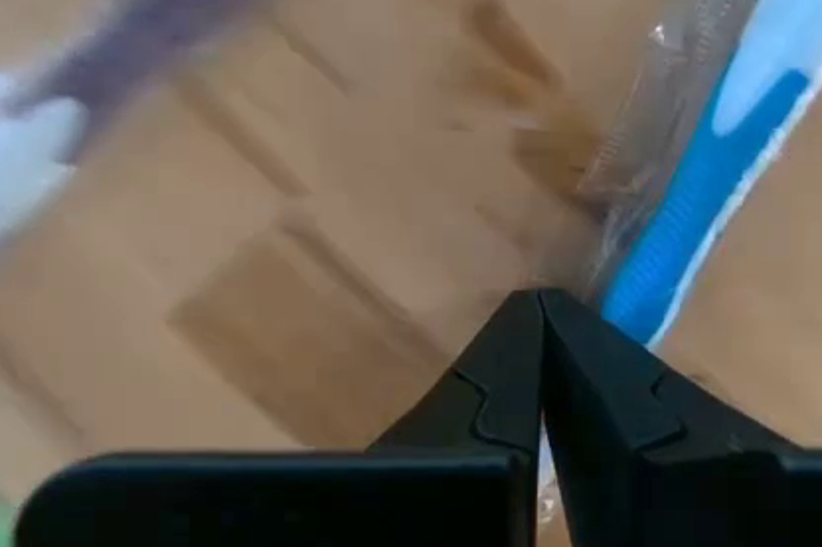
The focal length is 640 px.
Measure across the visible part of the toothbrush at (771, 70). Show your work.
True span ≈ 1.3 cm
Edges: (737, 48), (814, 97)
Span in the image = √((814 - 737)² + (97 - 48)²) = 91 px
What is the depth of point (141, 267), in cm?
10.9
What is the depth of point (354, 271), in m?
0.105
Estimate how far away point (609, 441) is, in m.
0.065
